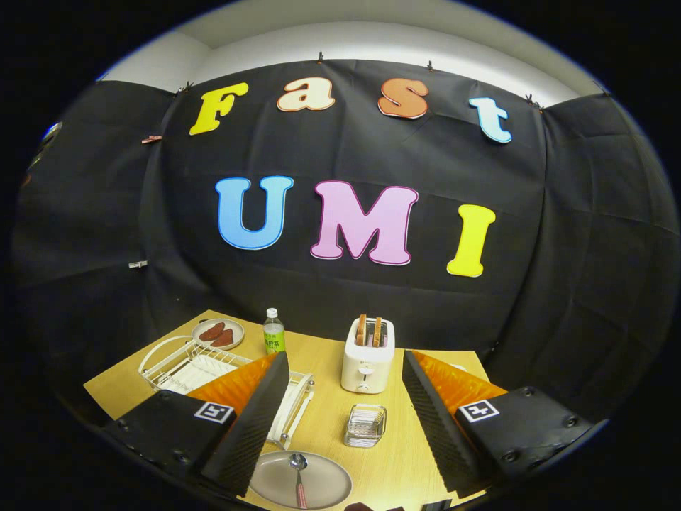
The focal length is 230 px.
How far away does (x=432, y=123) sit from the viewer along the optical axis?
2.261ft

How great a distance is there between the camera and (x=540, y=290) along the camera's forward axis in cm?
66.8

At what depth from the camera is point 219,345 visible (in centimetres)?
63.6

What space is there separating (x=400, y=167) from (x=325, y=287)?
1.836 ft

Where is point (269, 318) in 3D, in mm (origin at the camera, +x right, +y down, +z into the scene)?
(-191, 191, 584)

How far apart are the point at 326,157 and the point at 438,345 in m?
0.943

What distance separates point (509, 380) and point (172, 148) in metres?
2.020

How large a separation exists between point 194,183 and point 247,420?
106.9cm

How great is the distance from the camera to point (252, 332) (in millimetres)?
768

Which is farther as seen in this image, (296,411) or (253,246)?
(253,246)

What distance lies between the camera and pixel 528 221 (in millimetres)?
711

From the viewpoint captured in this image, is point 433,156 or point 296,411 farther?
point 433,156

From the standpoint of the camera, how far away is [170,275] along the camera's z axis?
2.934 ft

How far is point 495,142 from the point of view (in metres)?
0.665

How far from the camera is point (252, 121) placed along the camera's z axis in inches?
29.85

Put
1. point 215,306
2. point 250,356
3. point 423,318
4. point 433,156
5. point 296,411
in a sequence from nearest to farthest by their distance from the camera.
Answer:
1. point 296,411
2. point 250,356
3. point 433,156
4. point 423,318
5. point 215,306

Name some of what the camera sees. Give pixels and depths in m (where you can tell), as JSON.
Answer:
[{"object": "plate", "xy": [327, 481]}, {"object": "dish rack", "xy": [188, 364], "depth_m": 0.513}, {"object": "table", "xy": [330, 426], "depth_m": 0.377}]

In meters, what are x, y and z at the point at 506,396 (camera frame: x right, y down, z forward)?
(0.067, 0.065, 0.058)
